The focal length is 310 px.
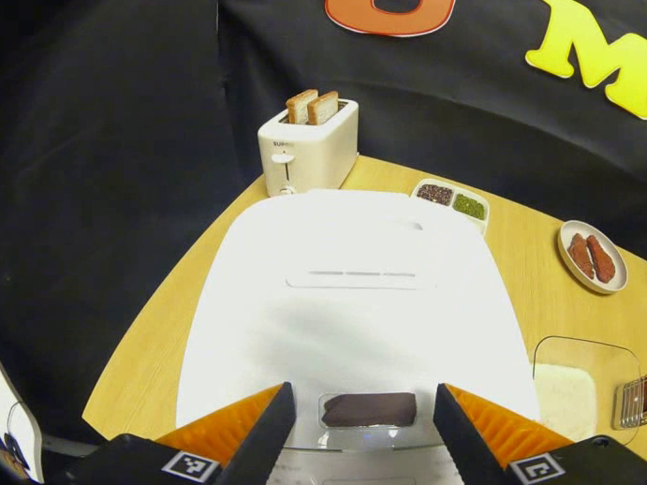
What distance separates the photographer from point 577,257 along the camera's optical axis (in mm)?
411

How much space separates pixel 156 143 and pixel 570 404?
952 millimetres

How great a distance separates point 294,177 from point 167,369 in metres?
0.374

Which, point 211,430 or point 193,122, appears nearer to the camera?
point 211,430

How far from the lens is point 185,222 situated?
0.779m

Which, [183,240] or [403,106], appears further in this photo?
[183,240]

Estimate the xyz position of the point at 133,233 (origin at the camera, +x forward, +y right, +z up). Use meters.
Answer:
(0.665, -0.498, 0.040)

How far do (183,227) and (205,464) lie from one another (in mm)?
807

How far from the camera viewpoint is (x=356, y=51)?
520mm

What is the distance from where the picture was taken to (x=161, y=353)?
0.349m

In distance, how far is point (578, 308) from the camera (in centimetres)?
34.8

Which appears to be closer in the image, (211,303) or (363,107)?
(211,303)

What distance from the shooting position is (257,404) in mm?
123

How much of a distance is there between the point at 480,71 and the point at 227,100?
58.9 cm

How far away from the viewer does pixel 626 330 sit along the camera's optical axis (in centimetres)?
30.1

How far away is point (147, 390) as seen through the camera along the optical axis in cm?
31.0

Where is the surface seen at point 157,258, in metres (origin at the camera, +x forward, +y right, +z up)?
(0.760, -0.476, -0.039)

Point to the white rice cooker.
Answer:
(351, 305)
